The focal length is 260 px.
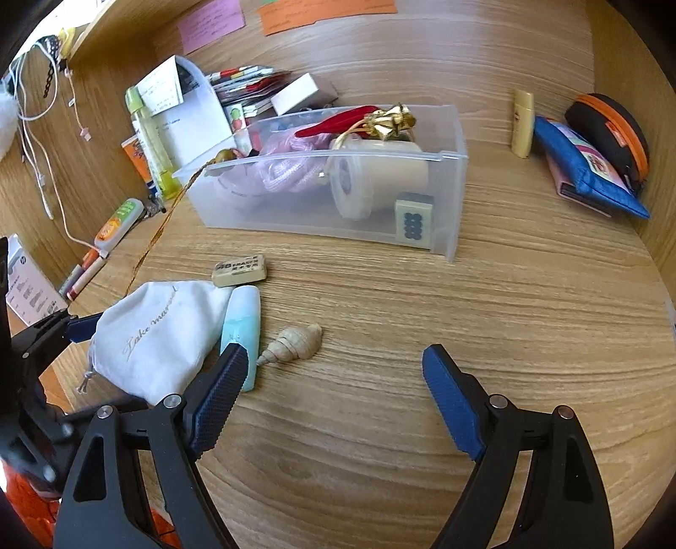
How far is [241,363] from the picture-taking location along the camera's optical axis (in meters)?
0.101

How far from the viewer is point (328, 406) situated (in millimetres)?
119

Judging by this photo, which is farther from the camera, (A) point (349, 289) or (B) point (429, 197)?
(A) point (349, 289)

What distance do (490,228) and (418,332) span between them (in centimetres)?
12.0

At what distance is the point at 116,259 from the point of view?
27.6 cm

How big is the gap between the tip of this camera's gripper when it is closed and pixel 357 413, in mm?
33

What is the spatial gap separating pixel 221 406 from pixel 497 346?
0.138m

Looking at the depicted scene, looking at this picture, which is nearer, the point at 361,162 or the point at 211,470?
the point at 211,470

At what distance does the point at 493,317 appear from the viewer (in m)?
0.134

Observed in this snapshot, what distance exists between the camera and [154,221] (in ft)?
1.053

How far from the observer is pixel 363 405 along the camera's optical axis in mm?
116

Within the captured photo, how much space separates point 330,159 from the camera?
0.148 metres

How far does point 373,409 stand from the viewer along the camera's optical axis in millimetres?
114

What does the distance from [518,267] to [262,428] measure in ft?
0.635

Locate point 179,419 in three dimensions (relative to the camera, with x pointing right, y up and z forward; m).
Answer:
(-0.048, -0.044, 0.062)

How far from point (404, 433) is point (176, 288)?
172 millimetres

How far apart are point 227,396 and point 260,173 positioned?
0.155 m

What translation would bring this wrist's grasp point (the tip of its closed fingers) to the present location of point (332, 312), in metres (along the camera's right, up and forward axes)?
(-0.002, 0.016, 0.030)

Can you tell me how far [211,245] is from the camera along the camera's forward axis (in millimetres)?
238

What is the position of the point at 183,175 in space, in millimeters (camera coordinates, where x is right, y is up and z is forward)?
(-143, 99, 203)

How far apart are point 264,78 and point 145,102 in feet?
0.654

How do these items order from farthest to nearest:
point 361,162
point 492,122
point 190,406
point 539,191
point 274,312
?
1. point 492,122
2. point 539,191
3. point 274,312
4. point 361,162
5. point 190,406

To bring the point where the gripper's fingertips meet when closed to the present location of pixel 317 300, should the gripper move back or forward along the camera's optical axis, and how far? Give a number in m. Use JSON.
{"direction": "forward", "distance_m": 0.038}

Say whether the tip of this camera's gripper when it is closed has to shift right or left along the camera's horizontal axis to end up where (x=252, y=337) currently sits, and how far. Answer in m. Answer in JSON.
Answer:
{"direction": "left", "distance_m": 0.048}

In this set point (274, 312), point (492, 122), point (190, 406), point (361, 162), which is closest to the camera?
point (190, 406)

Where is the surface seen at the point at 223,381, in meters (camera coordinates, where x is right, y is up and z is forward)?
(-0.040, -0.037, 0.083)

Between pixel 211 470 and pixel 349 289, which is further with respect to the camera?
pixel 349 289
